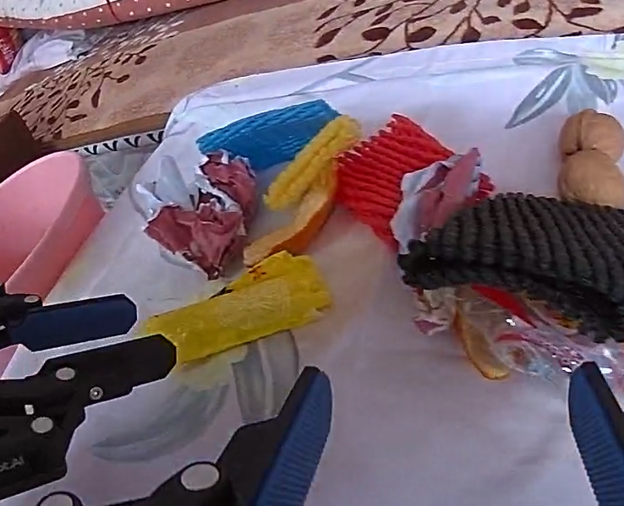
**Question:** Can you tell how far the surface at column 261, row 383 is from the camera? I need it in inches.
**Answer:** 9.1 in from the camera.

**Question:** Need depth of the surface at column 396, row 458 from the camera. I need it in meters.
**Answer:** I'd say 0.181 m.

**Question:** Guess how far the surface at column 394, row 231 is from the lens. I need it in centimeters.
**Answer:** 23.3 cm or so.

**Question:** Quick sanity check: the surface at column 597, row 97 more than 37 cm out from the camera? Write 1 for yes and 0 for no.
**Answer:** 0

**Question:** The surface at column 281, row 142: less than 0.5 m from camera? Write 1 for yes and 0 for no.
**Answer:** 1

